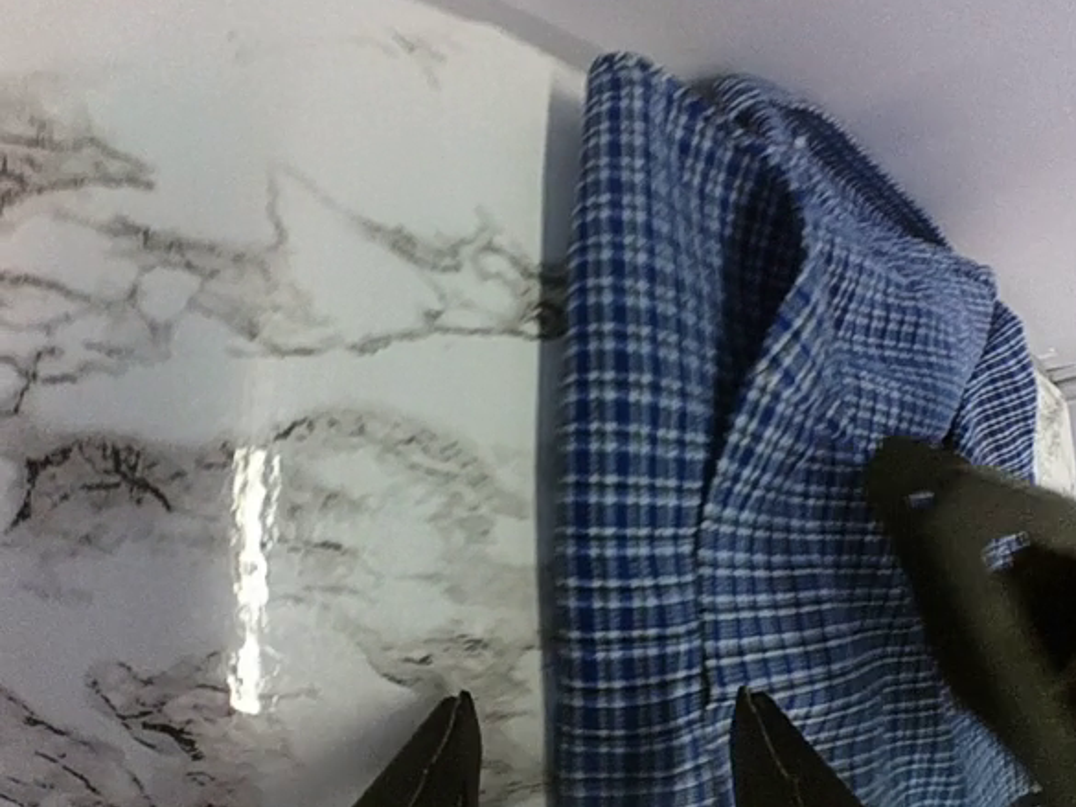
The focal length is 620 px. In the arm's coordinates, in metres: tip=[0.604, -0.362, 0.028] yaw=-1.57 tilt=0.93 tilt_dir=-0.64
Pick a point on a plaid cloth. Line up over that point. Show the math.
Plaid cloth: pixel (712, 592)
Where the gripper would land: (555, 711)
Error right in the picture ≈ 0.032 m
Error up in the picture ≈ 0.021 m
Picture right, in the arm's axes = (cos(yaw), sin(yaw)) = (cos(-1.57), sin(-1.57)) = (0.001, -1.000)
Picture up, in the arm's axes = (-sin(yaw), cos(yaw)) = (1.000, 0.001)
Move = error right × picture right + error up × picture up = 0.032 × (0.001, -1.000) + 0.021 × (1.000, 0.001) = (0.021, -0.032) m
Goal = tip + move = (0.604, -0.362) + (0.021, -0.032) = (0.625, -0.394) m
Distance to move = √(0.021² + (-0.032)²) = 0.038 m
Lined up before moving (within 0.02 m)? 0.038 ≥ 0.02, so no
